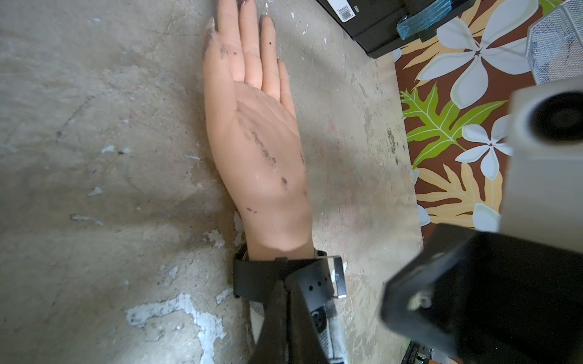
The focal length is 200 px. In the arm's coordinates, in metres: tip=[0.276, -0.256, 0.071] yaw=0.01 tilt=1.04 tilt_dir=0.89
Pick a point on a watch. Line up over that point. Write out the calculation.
Watch: pixel (252, 277)
Where the gripper would land: (250, 284)
Error right in the image ≈ 0.002 m
Error up in the image ≈ 0.004 m
Image right, in the arm's axes = (cos(yaw), sin(yaw)) = (cos(0.01), sin(0.01)) = (1.000, 0.010)
Image up, in the arm's axes = (-sin(yaw), cos(yaw)) = (-0.010, 1.000)
Move = error right × image right + error up × image up = 0.002 × (1.000, 0.010) + 0.004 × (-0.010, 1.000) = (0.002, 0.004) m
Target = tip + move = (0.276, -0.256) + (0.002, 0.004) = (0.278, -0.252) m
Distance to move = √(0.002² + 0.004²) = 0.004 m
Lined up before the move (within 0.02 m)? 0.004 < 0.02, so yes
